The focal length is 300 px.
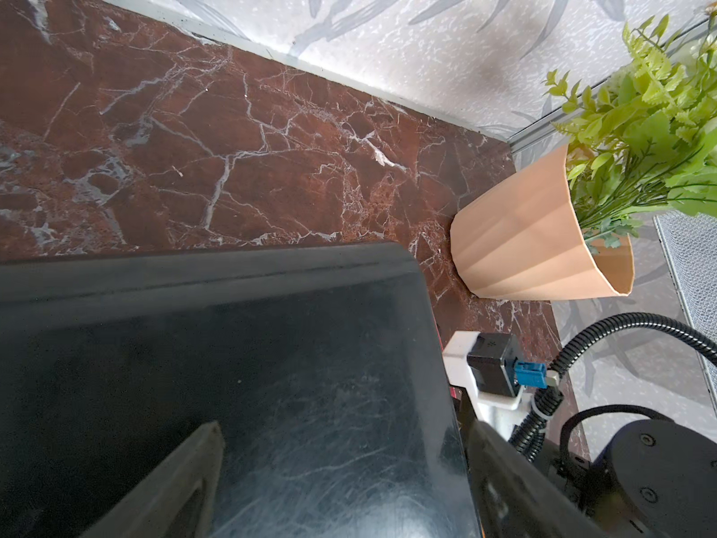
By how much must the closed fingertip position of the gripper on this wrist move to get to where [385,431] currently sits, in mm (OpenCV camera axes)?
(17, 18, 41)

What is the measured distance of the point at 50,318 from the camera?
3.15 inches

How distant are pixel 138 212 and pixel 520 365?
0.321m

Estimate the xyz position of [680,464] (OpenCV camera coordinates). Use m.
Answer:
(0.165, 0.094, 0.164)

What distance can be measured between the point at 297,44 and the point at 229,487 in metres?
0.471

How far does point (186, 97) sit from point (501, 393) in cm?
37.7

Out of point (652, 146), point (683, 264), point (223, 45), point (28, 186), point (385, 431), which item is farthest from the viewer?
point (683, 264)

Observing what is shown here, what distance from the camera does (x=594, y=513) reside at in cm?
19.3

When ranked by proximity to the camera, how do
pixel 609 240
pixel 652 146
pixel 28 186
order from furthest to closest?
pixel 609 240
pixel 652 146
pixel 28 186

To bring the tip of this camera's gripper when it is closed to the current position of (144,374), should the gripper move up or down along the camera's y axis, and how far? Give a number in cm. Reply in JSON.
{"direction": "up", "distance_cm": 2.0}

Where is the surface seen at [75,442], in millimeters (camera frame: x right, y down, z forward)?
(-77, 44, 78)

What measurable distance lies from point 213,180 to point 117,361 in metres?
0.250

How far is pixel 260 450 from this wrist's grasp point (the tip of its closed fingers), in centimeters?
3.2

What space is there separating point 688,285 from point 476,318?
1.331 ft

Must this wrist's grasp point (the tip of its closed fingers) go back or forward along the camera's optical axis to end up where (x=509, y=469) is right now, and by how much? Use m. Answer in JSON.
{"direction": "back", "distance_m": 0.021}

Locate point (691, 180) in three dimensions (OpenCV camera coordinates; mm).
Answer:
(314, -78, 302)

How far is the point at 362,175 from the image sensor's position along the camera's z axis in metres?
0.426

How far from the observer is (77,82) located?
24.5 cm

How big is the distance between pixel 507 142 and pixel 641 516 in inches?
29.38

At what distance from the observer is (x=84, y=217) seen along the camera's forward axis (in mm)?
230

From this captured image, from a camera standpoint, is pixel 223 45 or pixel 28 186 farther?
pixel 223 45

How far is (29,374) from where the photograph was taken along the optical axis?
7.5 cm

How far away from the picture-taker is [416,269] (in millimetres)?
173

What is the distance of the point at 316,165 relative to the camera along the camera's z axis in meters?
0.380

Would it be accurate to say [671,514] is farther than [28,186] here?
No

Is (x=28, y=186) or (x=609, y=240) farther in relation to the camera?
(x=609, y=240)

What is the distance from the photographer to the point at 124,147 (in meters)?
0.257
